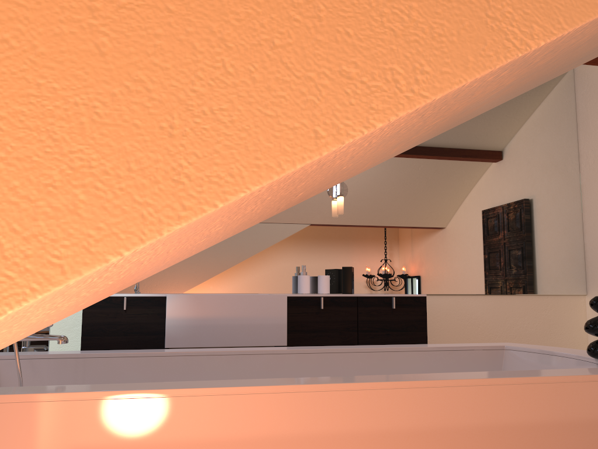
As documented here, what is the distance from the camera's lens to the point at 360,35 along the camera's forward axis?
35 cm

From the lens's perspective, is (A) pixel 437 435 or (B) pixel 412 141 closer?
(B) pixel 412 141

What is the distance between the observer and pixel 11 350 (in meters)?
3.82

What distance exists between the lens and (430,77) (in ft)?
1.16

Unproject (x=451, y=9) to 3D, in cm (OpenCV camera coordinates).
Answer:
(11, -17, 37)

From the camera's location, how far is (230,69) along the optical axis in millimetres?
328

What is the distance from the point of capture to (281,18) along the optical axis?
0.34 meters

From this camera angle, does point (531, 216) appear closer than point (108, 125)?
No

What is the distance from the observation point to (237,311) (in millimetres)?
2680

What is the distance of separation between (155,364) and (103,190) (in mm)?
1633

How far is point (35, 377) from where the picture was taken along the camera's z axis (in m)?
1.75

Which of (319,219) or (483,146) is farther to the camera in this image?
(483,146)

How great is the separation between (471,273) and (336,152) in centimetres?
329

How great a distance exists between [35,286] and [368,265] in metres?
3.07

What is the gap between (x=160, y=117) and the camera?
12.4 inches

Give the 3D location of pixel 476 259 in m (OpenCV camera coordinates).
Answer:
(1.19, 0.10, 3.45)

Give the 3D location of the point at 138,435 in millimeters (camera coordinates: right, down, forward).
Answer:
(-352, 417, 1136)

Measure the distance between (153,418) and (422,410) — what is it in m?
0.63

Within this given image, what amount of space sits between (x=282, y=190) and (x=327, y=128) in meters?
0.08

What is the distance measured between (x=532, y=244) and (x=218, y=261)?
213cm

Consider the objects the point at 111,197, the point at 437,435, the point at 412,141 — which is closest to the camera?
the point at 111,197

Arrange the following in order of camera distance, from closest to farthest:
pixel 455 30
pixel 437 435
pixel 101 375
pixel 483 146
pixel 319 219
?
pixel 455 30 < pixel 437 435 < pixel 101 375 < pixel 319 219 < pixel 483 146

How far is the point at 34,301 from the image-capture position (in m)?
0.29
